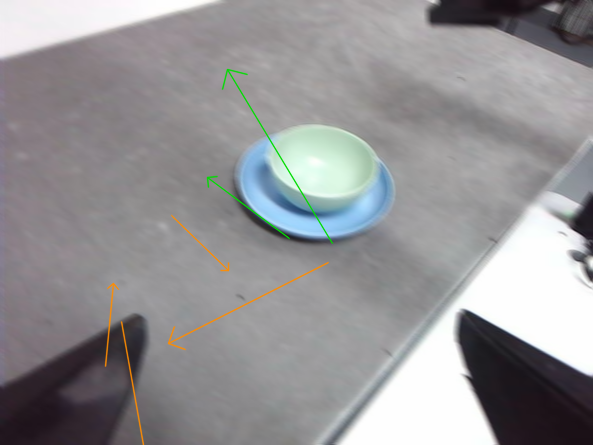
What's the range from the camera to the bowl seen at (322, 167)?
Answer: Around 56.5cm.
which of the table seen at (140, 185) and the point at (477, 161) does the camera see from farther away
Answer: Probably the point at (477, 161).
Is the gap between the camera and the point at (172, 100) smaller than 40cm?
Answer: No
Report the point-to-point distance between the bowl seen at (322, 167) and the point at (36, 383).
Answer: Estimated: 49.9cm.
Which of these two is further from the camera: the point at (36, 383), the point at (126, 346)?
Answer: The more distant is the point at (126, 346).
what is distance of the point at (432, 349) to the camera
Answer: I'd say 42.1cm.
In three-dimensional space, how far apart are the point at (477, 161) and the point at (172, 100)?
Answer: roughly 48.1cm
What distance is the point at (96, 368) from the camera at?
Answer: Its depth is about 9.7cm.
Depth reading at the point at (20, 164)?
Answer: Approximately 54.5cm.
